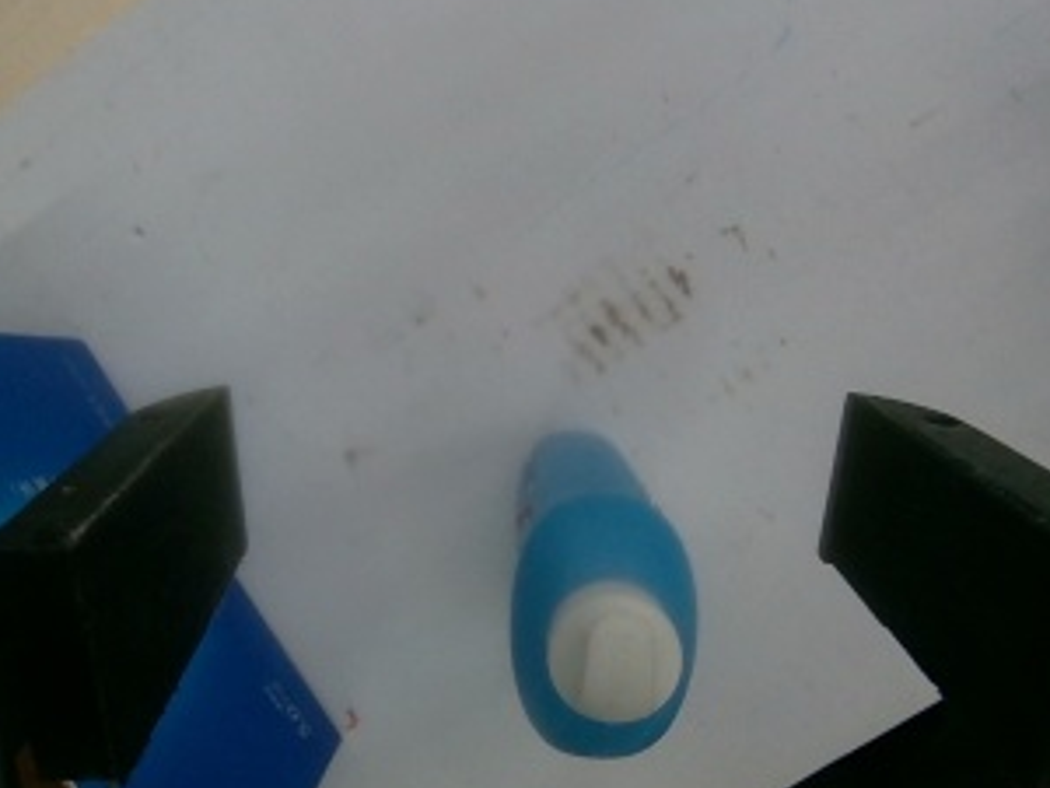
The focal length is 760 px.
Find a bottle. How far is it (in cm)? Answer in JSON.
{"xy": [600, 618], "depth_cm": 18.2}
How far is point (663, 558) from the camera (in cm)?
19.8
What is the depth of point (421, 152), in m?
0.368
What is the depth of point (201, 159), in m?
0.377
